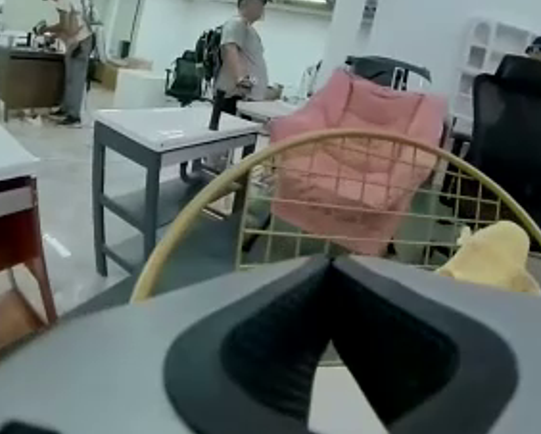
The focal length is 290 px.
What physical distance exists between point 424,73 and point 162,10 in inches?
206.71

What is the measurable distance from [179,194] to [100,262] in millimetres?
519

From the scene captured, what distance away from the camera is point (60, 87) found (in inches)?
120.40

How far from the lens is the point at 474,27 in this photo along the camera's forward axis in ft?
7.15

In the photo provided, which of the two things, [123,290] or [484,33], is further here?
[484,33]

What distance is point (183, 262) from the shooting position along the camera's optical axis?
1.24 metres

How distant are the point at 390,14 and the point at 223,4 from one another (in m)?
3.62

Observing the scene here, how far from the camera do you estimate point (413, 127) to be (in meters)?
1.20

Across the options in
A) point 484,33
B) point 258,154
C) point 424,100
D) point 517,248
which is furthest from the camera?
point 484,33

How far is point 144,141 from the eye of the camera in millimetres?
954

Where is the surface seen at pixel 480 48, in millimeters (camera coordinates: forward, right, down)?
(2249, 2317, -1723)

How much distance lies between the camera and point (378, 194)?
95.4 centimetres

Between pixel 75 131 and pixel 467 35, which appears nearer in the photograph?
pixel 467 35

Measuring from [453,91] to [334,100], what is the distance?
229.1 cm

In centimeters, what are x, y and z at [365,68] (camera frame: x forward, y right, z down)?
(188.8, 70.8, -110.5)

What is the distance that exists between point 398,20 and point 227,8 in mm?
3664

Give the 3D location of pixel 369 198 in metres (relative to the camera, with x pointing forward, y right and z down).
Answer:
(0.953, 0.332, -0.051)

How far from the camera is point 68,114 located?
3130 millimetres

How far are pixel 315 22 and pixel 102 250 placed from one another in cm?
521.3

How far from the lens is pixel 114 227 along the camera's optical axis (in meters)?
1.80

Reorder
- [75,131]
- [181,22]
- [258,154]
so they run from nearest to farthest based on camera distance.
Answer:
[258,154] → [75,131] → [181,22]

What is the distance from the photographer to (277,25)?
497.4 cm

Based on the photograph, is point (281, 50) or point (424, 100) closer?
point (424, 100)
